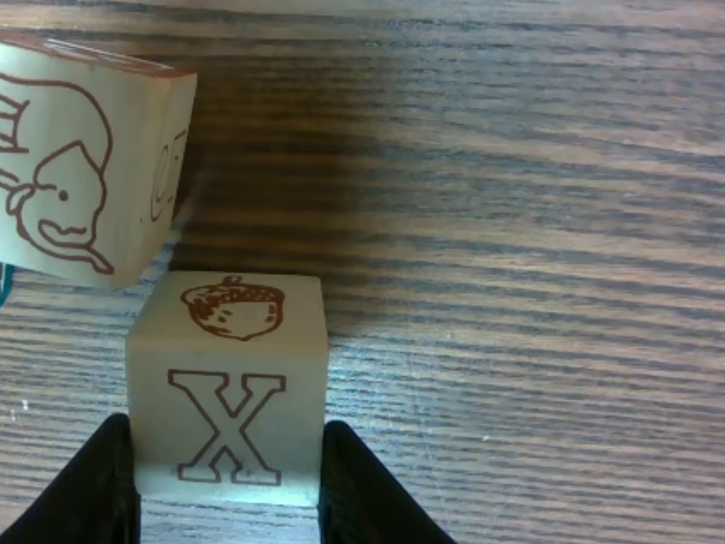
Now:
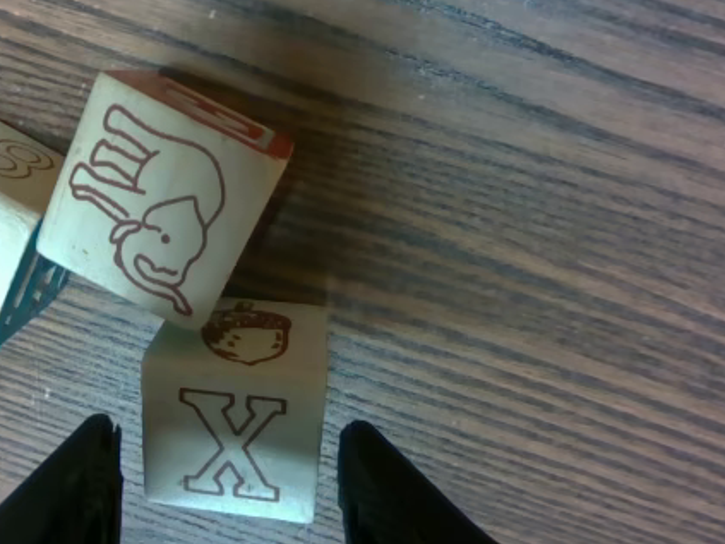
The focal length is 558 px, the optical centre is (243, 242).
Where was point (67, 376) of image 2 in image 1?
[40, 382]
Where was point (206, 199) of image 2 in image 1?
[92, 141]
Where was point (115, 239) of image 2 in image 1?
[13, 209]
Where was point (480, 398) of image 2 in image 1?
[469, 303]
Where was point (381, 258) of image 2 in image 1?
[324, 177]
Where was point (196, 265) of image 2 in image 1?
[103, 216]
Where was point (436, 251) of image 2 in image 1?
[380, 155]
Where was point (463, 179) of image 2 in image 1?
[388, 69]
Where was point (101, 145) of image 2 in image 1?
out of view
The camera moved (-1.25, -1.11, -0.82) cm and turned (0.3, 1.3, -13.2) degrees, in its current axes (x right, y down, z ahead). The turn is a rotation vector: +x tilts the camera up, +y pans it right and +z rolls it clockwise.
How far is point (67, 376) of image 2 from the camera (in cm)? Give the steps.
Match in image 1: (40, 382)
Lens distortion: small
Without the rotation = (40, 382) rotated by (-0.3, -1.3, 13.2) degrees = (-2, 334)
Shift in x = -2 - 67 = -69 px
Pixels from centre = -2 - 243 = -245 px
Depth = (focal length * move right - pixels from centre * move ahead) / shift = (558 * (-1.25) - (-245) * (-0.82)) / (-69) = (-697.5 - 200.9) / (-69) = -898.4 / (-69) = 13.0 cm
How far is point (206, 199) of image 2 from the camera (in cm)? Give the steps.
Match in image 1: (92, 141)
Lens distortion: small
Without the rotation = (92, 141) rotated by (-0.3, -1.3, 13.2) degrees = (106, 110)
Shift in x = 106 - 206 = -100 px
Pixels from centre = 106 - 243 = -137 px
Depth = (focal length * move right - pixels from centre * move ahead) / shift = (558 * (-1.25) - (-137) * (-0.82)) / (-100) = (-697.5 - 112.34) / (-100) = -809.84 / (-100) = 8.1 cm
